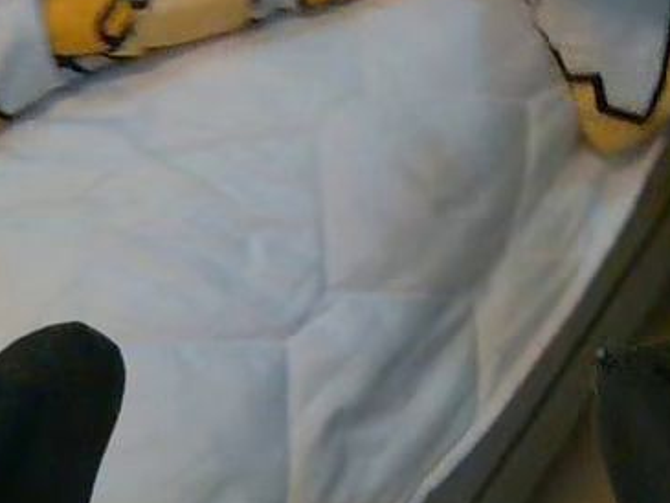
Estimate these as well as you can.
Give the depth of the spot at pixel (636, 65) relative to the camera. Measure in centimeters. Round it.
42cm.
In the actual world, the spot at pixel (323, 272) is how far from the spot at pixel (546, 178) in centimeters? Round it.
15cm.
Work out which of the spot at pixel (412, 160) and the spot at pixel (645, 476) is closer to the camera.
The spot at pixel (645, 476).
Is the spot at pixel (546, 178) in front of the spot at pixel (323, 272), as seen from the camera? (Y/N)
N.
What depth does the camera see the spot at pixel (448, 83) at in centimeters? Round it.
41cm.
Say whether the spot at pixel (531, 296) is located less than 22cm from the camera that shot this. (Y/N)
N.
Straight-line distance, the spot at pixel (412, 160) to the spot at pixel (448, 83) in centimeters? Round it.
5cm.
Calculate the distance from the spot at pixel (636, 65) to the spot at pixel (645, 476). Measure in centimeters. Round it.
38cm.
